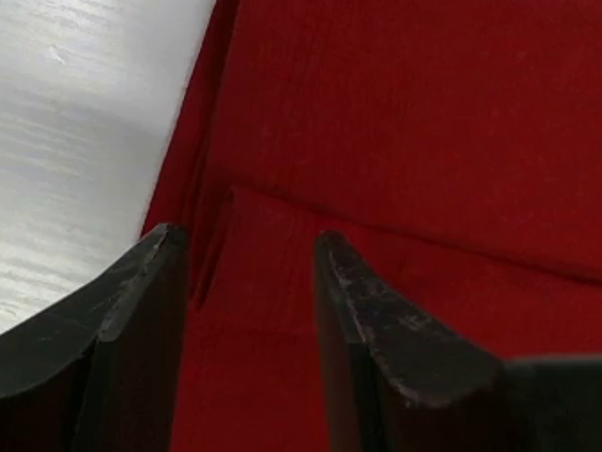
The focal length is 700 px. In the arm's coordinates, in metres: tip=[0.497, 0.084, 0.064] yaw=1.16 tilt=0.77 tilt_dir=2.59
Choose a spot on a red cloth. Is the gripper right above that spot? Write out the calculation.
Red cloth: at (581, 161)
Spot straight below the gripper: (238, 209)
Error right in the image ≈ 0.100 m
Error up in the image ≈ 0.009 m
Image right, in the arm's axes = (cos(yaw), sin(yaw)) = (cos(1.16), sin(1.16)) = (0.399, 0.917)
Image up, in the arm's axes = (-sin(yaw), cos(yaw)) = (-0.917, 0.399)
Move = error right × image right + error up × image up = 0.100 × (0.399, 0.917) + 0.009 × (-0.917, 0.399) = (0.032, 0.095) m
New position = tip + move = (0.497, 0.084) + (0.032, 0.095) = (0.529, 0.179) m
Length of the move = √(0.032² + 0.095²) = 0.100 m
Lined up (within 0.02 m)? 0.100 ≥ 0.02, so no
